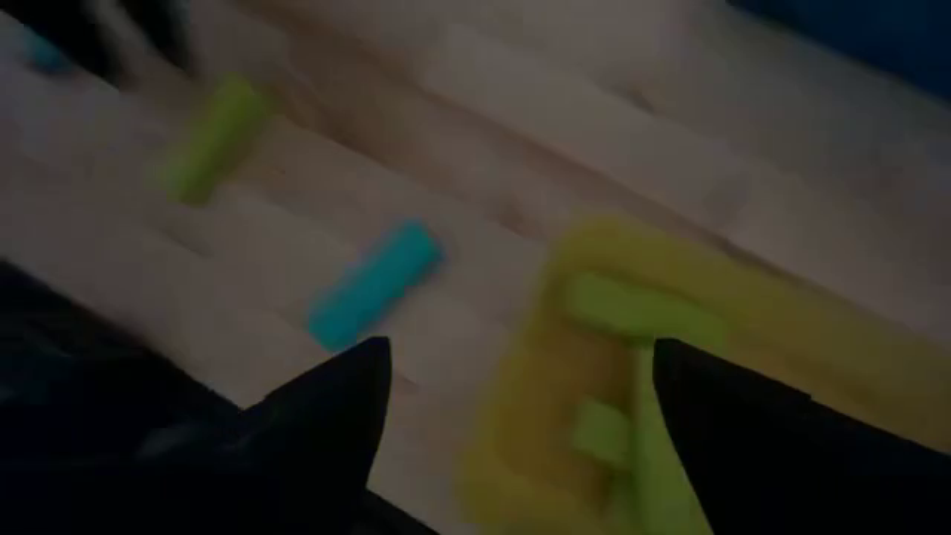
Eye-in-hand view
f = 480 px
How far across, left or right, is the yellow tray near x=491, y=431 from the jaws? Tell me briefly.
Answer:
0.005m left, approximately.
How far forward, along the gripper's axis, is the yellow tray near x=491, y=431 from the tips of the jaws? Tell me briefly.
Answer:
The yellow tray near x=491, y=431: 0.100m.
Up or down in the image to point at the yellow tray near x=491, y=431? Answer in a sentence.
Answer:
It's down.
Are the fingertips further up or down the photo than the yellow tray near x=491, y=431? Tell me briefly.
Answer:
The fingertips are further up in the photo.
